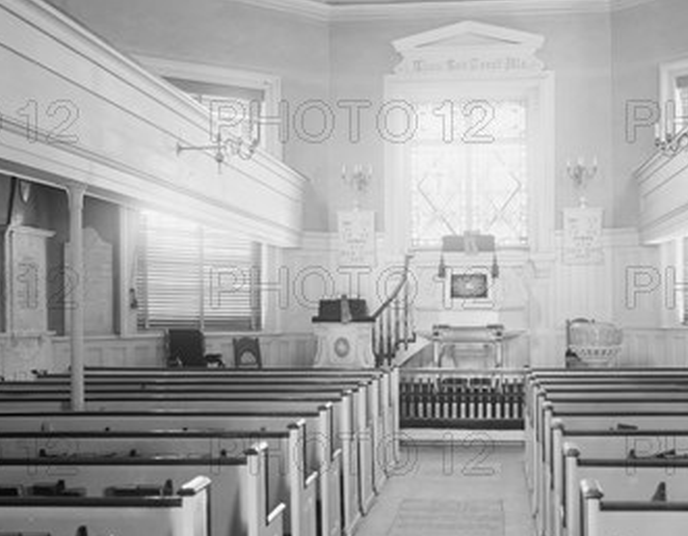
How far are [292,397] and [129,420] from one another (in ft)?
3.86

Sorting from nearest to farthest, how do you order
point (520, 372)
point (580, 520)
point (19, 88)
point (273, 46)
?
point (580, 520) < point (19, 88) < point (520, 372) < point (273, 46)

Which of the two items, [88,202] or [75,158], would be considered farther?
[88,202]

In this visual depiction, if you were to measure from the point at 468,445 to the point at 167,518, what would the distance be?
6855mm

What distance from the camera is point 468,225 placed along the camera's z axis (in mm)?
13507

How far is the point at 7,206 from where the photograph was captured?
9375 millimetres

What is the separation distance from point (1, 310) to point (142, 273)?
2913 millimetres

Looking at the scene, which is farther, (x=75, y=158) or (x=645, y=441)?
(x=75, y=158)

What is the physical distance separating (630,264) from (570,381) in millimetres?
5893

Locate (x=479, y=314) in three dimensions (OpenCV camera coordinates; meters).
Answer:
(1.74, 0.60, 11.83)

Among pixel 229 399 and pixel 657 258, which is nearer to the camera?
pixel 229 399

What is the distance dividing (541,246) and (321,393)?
7294 mm

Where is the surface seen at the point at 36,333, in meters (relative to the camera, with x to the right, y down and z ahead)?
(-3.10, 0.66, 9.68)

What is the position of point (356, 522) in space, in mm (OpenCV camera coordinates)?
(94, 1788, 6565)

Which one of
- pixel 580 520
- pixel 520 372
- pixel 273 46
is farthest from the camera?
pixel 273 46

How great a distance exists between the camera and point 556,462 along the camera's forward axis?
4.80 meters

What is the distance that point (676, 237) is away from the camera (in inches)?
442

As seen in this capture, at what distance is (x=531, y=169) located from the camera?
1319 centimetres

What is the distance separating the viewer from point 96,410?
566 cm

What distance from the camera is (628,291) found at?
1264 centimetres

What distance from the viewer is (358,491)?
6.75 metres

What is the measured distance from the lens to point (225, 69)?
1284 centimetres

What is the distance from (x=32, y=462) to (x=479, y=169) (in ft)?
34.1
